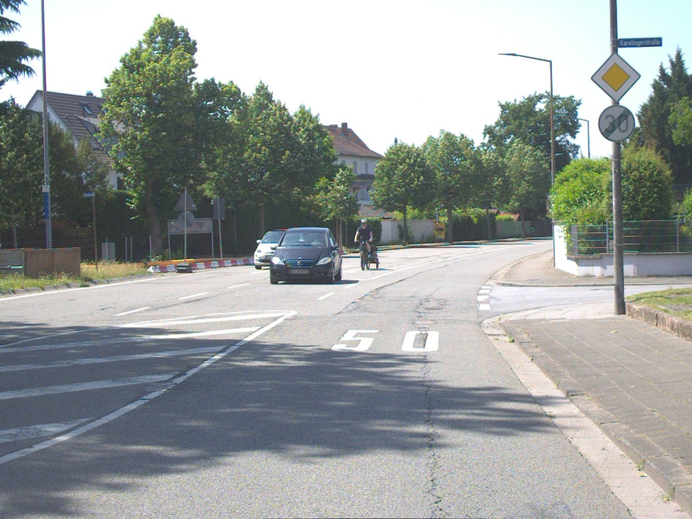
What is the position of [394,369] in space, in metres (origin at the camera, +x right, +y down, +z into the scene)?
(0.56, 1.25, 17.04)

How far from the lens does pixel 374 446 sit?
10.8 metres

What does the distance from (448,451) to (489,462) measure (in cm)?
53

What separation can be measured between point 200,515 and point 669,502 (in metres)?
2.78

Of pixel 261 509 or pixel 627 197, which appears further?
pixel 627 197

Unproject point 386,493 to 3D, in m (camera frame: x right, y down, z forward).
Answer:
(0.24, 1.39, 8.84)

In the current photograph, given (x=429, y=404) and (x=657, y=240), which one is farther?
(x=657, y=240)

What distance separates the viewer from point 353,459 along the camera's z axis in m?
10.1

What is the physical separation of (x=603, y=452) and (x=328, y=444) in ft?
6.58

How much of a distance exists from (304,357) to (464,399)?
5011mm

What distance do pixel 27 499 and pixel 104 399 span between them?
5215 millimetres

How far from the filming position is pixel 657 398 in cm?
1317

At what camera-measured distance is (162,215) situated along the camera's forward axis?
69159 millimetres

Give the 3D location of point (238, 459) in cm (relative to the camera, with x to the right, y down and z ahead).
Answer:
(-73, 136, 1014)

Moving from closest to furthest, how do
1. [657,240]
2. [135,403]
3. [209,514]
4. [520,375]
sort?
[209,514], [135,403], [520,375], [657,240]

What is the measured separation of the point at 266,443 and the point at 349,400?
9.50ft

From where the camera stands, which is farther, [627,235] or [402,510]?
[627,235]

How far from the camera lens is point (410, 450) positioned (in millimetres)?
10661

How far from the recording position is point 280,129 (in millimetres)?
78232

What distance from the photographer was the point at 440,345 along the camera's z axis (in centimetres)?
2078

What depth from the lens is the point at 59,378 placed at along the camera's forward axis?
623 inches

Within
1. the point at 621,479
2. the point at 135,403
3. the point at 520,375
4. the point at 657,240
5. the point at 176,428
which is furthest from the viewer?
the point at 657,240

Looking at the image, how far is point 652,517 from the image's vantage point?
27.1 ft
